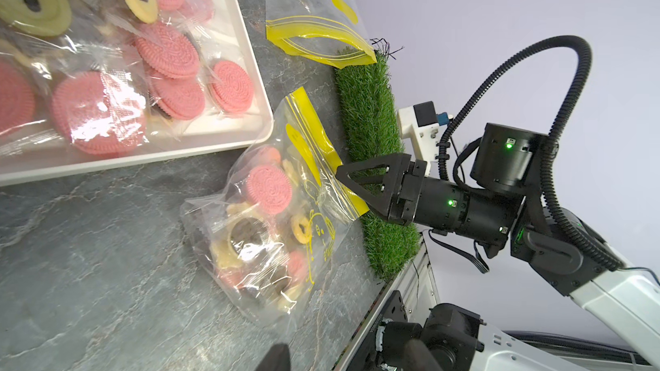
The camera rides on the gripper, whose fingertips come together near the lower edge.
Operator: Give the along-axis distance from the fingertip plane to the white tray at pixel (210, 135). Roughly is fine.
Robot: Approximately 18 cm.
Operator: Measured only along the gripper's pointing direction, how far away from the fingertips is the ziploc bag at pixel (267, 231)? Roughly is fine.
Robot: Approximately 15 cm.
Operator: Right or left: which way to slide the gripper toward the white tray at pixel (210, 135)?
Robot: Left.
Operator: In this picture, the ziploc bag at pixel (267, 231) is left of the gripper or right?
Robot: Left.
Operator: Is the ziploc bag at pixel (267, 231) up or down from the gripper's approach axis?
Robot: Down.
